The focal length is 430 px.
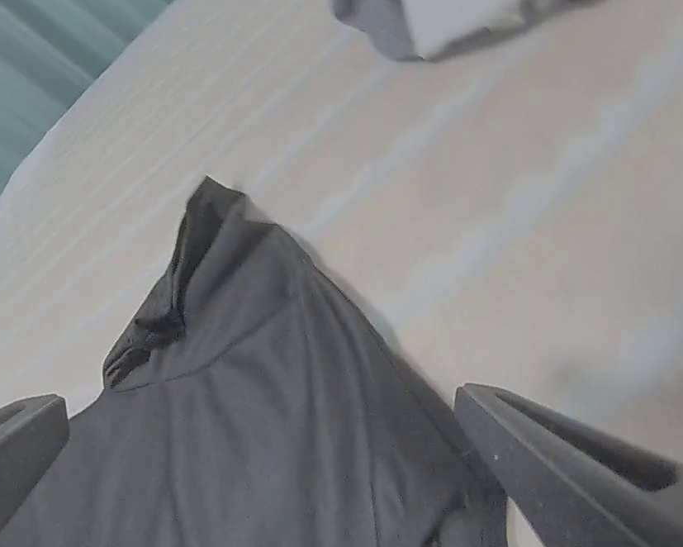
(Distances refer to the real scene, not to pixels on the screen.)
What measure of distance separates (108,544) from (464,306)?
0.235 metres

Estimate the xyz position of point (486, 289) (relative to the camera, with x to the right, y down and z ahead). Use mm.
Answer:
(60, 8, 180)

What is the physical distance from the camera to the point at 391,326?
0.197 metres

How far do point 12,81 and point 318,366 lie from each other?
5.533 feet

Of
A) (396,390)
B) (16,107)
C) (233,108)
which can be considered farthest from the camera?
(16,107)

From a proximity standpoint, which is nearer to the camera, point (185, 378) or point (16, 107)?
point (185, 378)

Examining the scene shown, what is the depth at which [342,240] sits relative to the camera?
0.234m

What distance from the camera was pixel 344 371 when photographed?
0.190 metres

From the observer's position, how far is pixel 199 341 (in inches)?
9.95

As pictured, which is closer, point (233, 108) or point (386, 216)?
point (386, 216)

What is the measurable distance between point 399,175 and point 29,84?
1.634 metres

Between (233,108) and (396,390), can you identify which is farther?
(233,108)

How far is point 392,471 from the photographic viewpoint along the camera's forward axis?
0.515 ft

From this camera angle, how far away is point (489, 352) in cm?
16.9

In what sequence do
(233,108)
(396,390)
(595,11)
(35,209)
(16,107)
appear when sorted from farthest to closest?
(16,107)
(35,209)
(233,108)
(595,11)
(396,390)

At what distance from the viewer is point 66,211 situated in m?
0.553

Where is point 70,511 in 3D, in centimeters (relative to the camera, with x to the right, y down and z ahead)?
(-17.1, 17.0, 24.1)

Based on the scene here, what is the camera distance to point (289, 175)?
0.936 feet

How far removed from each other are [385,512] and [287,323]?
104mm

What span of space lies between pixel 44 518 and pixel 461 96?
0.396 m

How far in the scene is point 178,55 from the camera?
0.590 m

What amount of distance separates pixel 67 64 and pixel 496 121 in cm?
156.7

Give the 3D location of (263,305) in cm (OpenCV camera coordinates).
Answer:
(-4.2, 1.8, 23.7)
